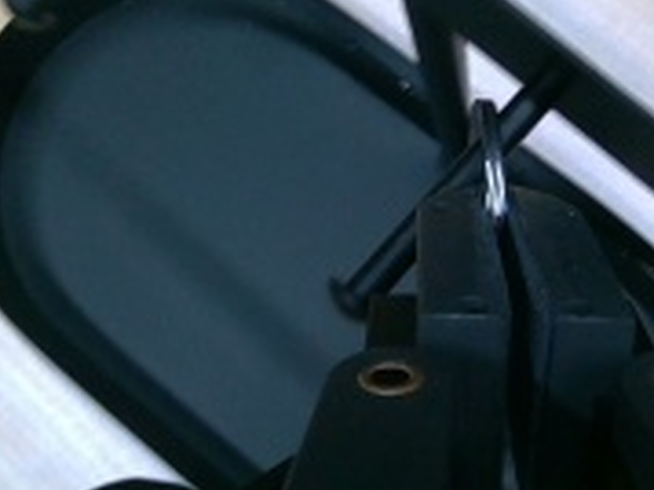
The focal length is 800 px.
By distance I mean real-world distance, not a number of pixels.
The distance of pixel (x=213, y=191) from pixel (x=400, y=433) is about two hundred forty-five millimetres.
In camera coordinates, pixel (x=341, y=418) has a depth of sixty-seven millimetres.
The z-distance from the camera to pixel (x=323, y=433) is sixty-six millimetres.
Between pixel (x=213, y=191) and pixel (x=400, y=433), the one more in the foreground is pixel (x=400, y=433).
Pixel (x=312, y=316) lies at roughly two hundred ninety millimetres from the camera.
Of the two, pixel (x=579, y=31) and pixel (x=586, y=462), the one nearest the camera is pixel (x=586, y=462).
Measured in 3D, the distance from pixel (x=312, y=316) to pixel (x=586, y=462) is two hundred fourteen millimetres.
